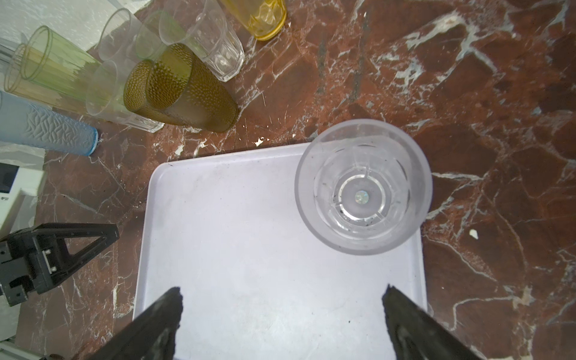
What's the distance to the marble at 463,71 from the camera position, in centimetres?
about 19.7 centimetres
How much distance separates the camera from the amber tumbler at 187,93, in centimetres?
about 22.1 centimetres
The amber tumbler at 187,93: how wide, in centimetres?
about 6.9 centimetres
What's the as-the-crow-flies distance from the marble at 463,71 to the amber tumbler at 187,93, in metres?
about 0.280 metres
